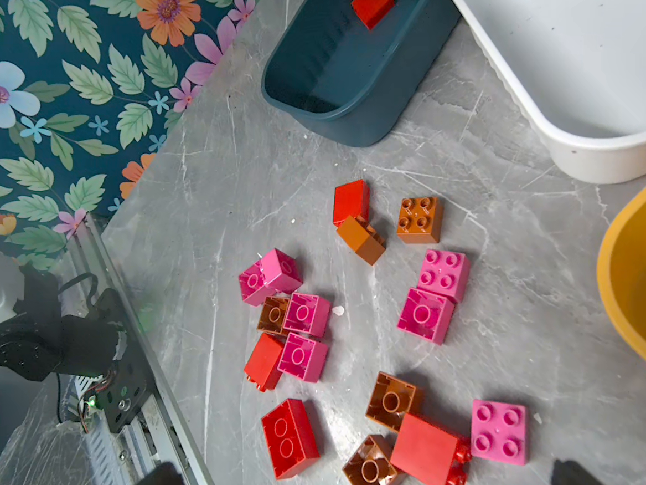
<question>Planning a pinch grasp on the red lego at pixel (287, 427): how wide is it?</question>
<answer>Around 4.0 centimetres.</answer>
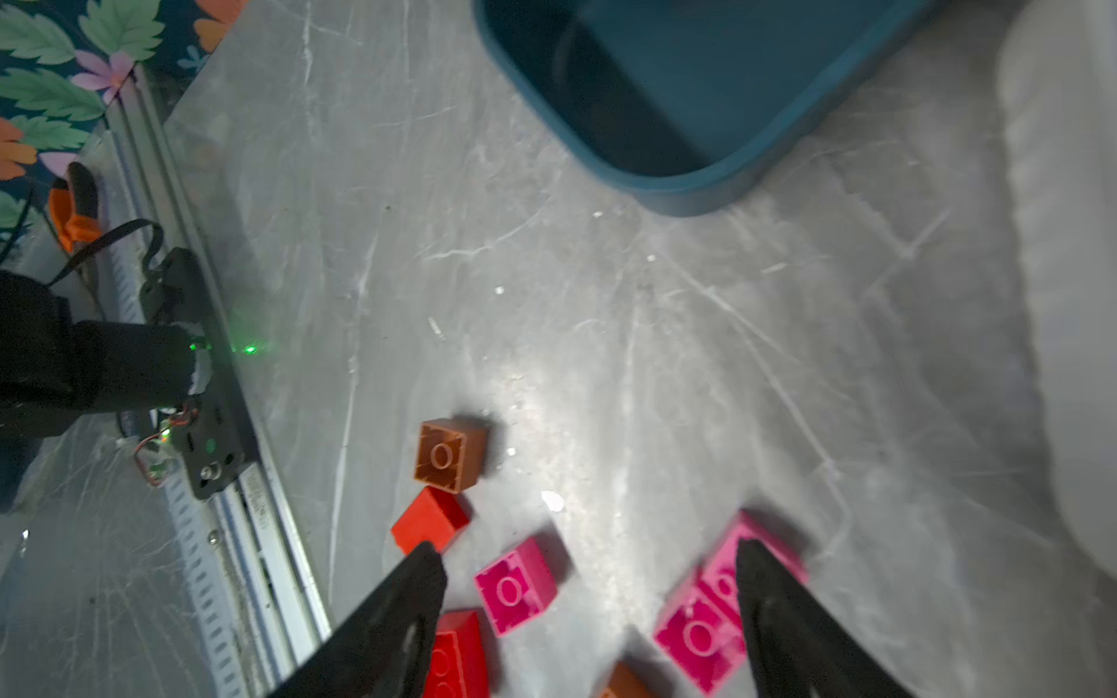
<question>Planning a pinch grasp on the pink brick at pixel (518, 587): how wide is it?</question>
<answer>Around 3.8 centimetres.</answer>
